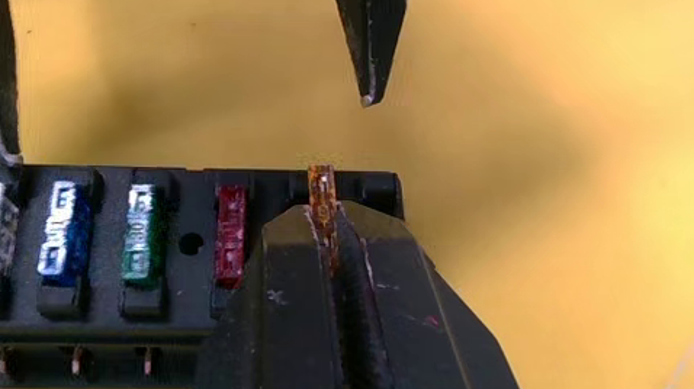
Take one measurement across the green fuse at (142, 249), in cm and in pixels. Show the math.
True size ~ 2.2 cm
Opposite edges: (142, 185), (142, 286)
Size in the image = 286 - 185 = 101 px
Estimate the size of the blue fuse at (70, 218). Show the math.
True size ~ 2.2 cm
Opposite edges: (59, 285), (76, 183)
Size in the image = sqrt((76 - 59)**2 + (285 - 183)**2) = 103 px
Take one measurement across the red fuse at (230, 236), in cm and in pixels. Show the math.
True size ~ 2.2 cm
Opposite edges: (228, 288), (232, 186)
Size in the image = sqrt((232 - 228)**2 + (288 - 186)**2) = 102 px
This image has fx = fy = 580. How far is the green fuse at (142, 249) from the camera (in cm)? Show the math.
Distance = focal length * true size / size in the image = 580 * 2.2 / 101 = 12.6 cm
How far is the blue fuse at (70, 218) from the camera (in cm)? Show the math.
Distance = focal length * true size / size in the image = 580 * 2.2 / 103 = 12.4 cm
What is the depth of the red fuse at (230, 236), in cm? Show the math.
Distance = focal length * true size / size in the image = 580 * 2.2 / 102 = 12.5 cm
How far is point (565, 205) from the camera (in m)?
0.160
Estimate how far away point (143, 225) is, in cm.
12.0
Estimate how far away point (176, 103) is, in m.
0.167
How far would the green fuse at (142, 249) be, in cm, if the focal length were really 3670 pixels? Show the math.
Distance = focal length * true size / size in the image = 3670 * 2.2 / 101 = 79.9 cm
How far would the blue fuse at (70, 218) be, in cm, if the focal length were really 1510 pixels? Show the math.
Distance = focal length * true size / size in the image = 1510 * 2.2 / 103 = 32.3 cm
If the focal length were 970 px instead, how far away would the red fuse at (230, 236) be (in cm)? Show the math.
Distance = focal length * true size / size in the image = 970 * 2.2 / 102 = 20.9 cm
